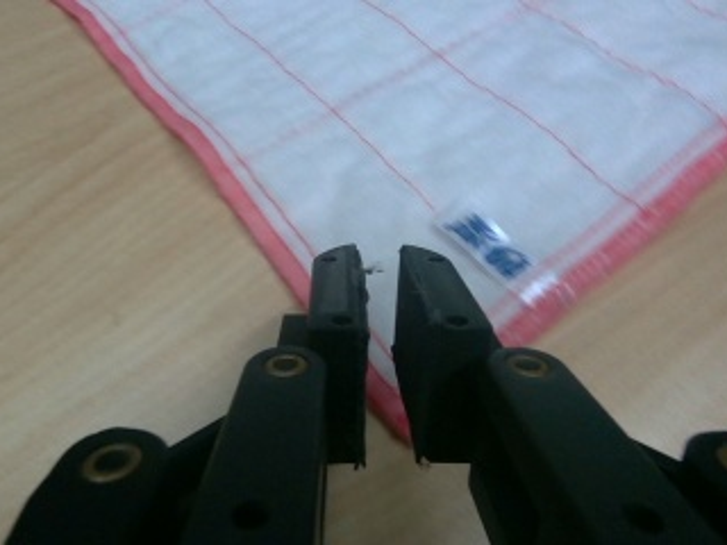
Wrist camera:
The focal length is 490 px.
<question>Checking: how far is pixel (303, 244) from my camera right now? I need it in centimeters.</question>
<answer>I'd say 14.2 centimeters.</answer>
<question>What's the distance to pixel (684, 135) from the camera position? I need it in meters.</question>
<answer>0.162 meters.</answer>
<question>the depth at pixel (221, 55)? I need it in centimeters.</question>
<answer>Pixel (221, 55) sits about 18.5 centimeters away.</answer>
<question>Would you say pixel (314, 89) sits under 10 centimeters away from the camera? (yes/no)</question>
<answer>No</answer>
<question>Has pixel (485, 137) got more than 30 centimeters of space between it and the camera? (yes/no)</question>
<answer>No</answer>
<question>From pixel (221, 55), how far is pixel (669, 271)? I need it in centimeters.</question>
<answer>Somewhere around 16.7 centimeters.</answer>
